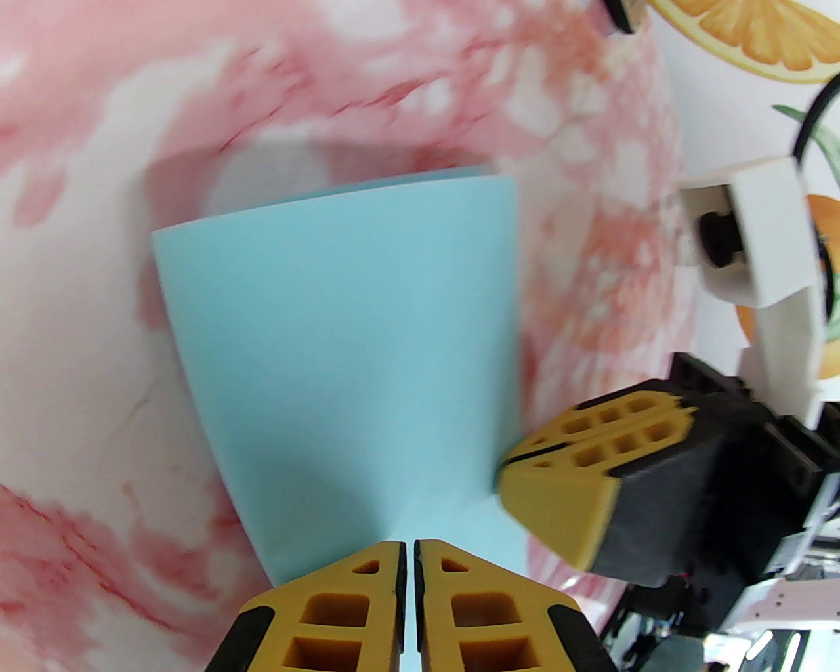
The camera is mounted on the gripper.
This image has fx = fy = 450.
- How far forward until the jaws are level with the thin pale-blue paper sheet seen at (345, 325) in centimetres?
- 1.1 centimeters
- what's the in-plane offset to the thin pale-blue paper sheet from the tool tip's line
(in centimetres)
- left by 0.5 centimeters, up by 4.8 centimeters
